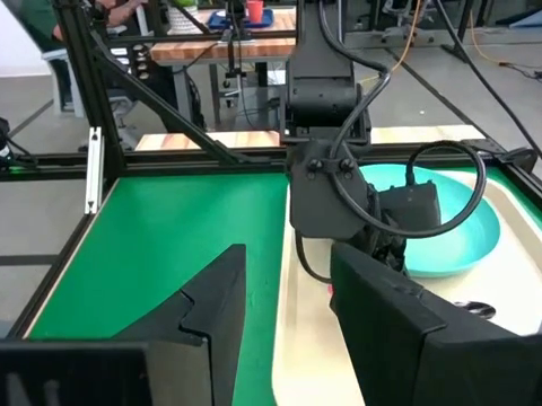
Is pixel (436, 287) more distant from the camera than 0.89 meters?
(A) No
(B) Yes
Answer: (A) No
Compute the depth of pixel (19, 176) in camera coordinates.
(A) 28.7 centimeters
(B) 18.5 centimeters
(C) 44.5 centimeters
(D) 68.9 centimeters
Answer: (D) 68.9 centimeters
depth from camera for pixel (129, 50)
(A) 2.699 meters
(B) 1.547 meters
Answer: (B) 1.547 meters
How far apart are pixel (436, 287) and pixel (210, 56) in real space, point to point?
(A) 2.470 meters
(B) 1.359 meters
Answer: (B) 1.359 meters
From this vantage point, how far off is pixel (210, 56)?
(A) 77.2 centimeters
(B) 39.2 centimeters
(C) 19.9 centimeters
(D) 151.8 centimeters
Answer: (D) 151.8 centimeters
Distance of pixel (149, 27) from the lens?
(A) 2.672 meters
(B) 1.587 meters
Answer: (B) 1.587 meters
